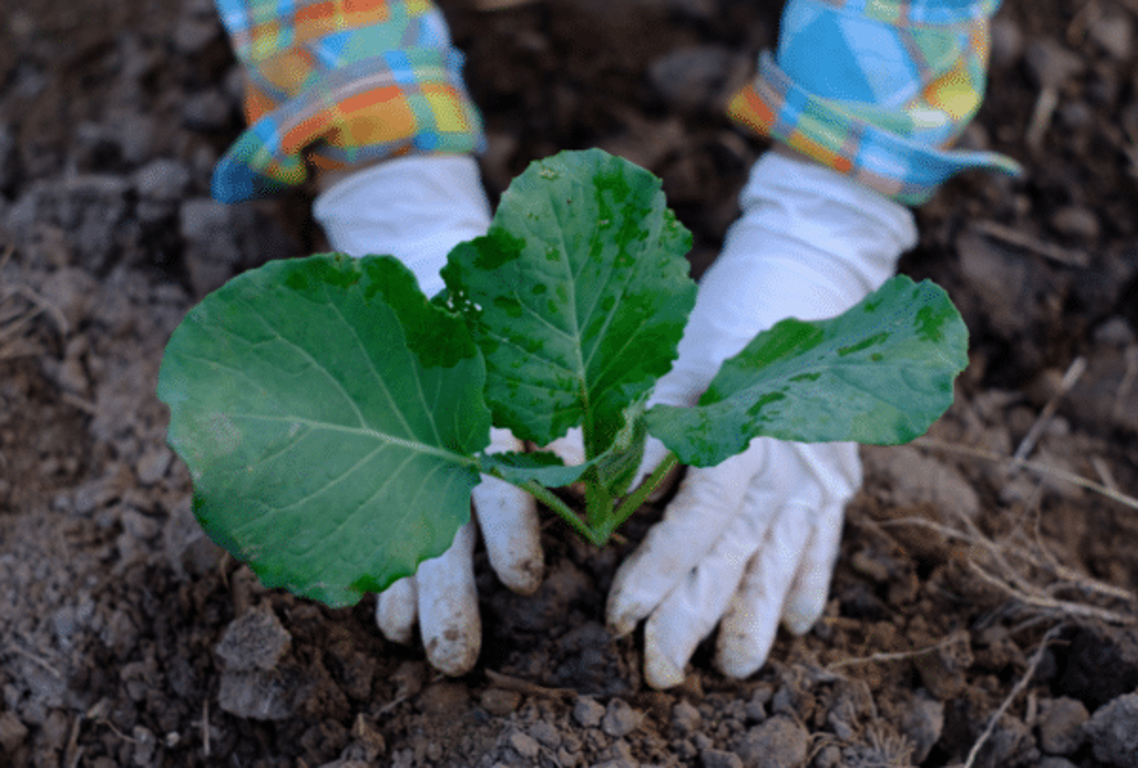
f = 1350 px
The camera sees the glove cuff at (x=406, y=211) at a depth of 62.8 cm.
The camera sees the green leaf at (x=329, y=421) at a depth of 46.4 cm.
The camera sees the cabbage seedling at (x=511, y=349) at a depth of 49.5 cm.
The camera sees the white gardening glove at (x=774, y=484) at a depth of 57.8 cm.
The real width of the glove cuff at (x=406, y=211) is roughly 8.0 cm.
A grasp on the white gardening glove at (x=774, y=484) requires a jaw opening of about 9.2 cm.
